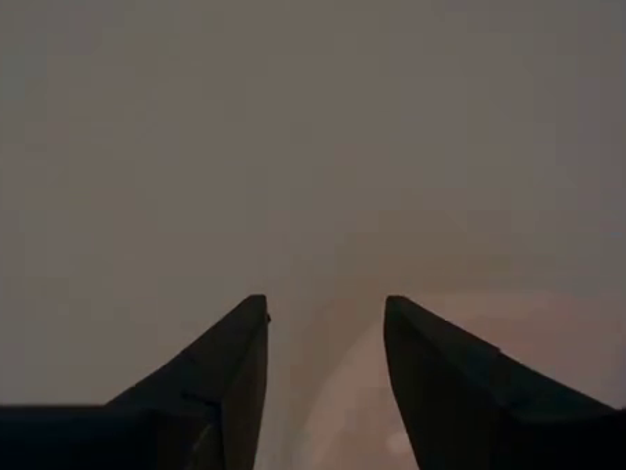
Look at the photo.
Query: Depth-wise, the surface at (236, 212) or the surface at (623, 180): which comes first?
[1] the surface at (623, 180) [2] the surface at (236, 212)
Result: 2
Query: i need the depth for the surface at (22, 188)
[1] 0.381 m [2] 0.192 m [3] 0.049 m [4] 0.097 m
Result: 2
Query: Guess how far the surface at (72, 331) is from the lens.
[1] 0.068 m [2] 0.119 m [3] 0.368 m [4] 0.209 m
Result: 4
Query: For this image, determine the depth of the surface at (180, 220).
[1] 0.209 m [2] 0.325 m [3] 0.504 m
Result: 1
Query: how far apart the surface at (623, 180) and the surface at (180, 220)
[1] 0.524 m [2] 0.354 m [3] 0.239 m [4] 0.776 m
Result: 3
Query: Is the surface at (300, 314) less than 0.46 m out from the lens?
[1] No [2] Yes
Result: 2
Query: How far back from the lens is the surface at (238, 267)?
[1] 0.353 m [2] 0.220 m
Result: 2
